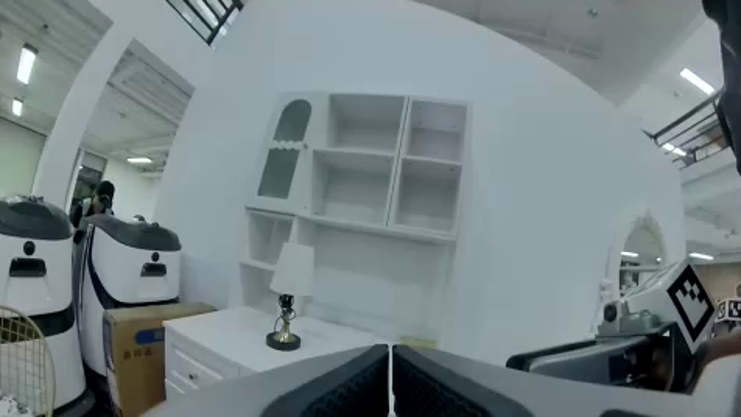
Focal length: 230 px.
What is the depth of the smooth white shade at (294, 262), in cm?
78.2
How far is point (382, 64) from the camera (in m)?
1.351
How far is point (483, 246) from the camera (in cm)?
111.5
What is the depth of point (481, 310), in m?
1.072
